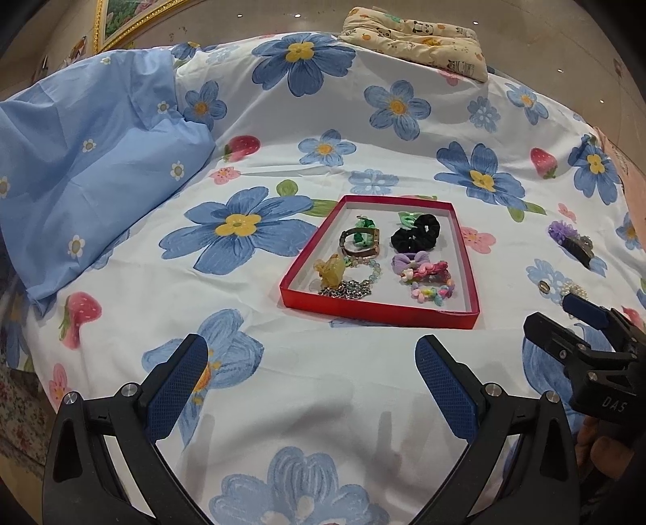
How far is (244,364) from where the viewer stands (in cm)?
16.0

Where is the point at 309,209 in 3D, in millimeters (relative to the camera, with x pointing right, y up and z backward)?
(-4, 105, -454)

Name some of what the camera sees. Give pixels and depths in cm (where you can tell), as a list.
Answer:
- shallow red tray (377,313): 23.4 cm
- metal ring (544,286)
- folded patterned cloth (416,38)
- light blue pillow (89,161)
- black scrunchie (416,232): 35.2 cm

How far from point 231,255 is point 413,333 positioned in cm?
27.7

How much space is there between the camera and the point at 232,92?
0.563 meters

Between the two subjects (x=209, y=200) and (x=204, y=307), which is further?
(x=209, y=200)

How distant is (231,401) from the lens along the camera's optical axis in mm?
142

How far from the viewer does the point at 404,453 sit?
0.114 metres

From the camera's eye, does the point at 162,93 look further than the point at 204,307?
Yes

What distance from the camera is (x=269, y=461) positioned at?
0.118 metres

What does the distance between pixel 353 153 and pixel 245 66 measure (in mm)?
407

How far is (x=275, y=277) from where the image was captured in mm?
310

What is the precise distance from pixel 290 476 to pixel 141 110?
0.890m

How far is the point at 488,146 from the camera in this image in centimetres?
51.6

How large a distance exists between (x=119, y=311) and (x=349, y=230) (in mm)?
352

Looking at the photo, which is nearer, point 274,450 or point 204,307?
point 274,450

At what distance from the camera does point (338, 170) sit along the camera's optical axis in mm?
552

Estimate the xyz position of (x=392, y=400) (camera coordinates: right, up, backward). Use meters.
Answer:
(0.051, -0.084, -0.135)
